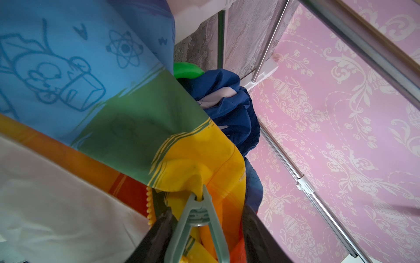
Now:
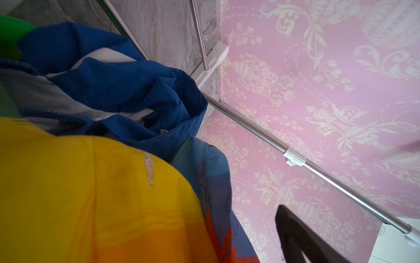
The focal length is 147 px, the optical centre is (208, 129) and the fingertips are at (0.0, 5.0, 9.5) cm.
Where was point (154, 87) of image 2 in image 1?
[237, 113]
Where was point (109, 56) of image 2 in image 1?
[229, 93]
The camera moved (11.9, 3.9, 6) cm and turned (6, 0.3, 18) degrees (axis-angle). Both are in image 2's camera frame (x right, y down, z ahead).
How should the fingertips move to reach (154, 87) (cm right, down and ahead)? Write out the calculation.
Match in image 1: (237, 113)
Lens distortion: small
With the camera's turn undone = (237, 113) rotated by (-6, -0.3, -18) degrees = (232, 120)
Parallax in x = 232 - 154 = 78 px
Pixels from centre = 232 - 208 = 24 px
Depth = (focal length * move right - pixels from centre * move ahead) / parallax = (147 * 11.9 - 24 * 6) / 78 = (1749.3 - 144) / 78 = 1605.3 / 78 = 20.6 cm
Right of the camera ~ -7.5 cm
Down from the camera ~ -5.4 cm
From the fingertips = (right, down, depth) - fingertips = (-7.5, -5.4, 20.6) - (0.0, 5.0, 9.5) = (-7.5, -10.4, 11.1) cm
Would closing now pinch that exact spot? no
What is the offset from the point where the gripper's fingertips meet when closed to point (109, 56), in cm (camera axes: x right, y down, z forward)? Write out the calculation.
Match in image 1: (229, 93)
Lens distortion: small
With the camera's turn undone = (229, 93) rotated by (-6, -0.3, -18) degrees = (218, 104)
Parallax in x = 218 - 109 = 109 px
Pixels from centre = 218 - 208 = 10 px
Depth = (focal length * move right - pixels from centre * move ahead) / parallax = (147 * 11.9 - 10 * 6) / 109 = (1749.3 - 60) / 109 = 1689.3 / 109 = 15.5 cm
Right of the camera ~ -10.4 cm
Down from the camera ~ -7.1 cm
From the fingertips = (right, down, depth) - fingertips = (-10.4, -7.1, 15.5) - (0.0, 5.0, 9.5) = (-10.4, -12.1, 6.0) cm
Would closing now pinch that exact spot? no
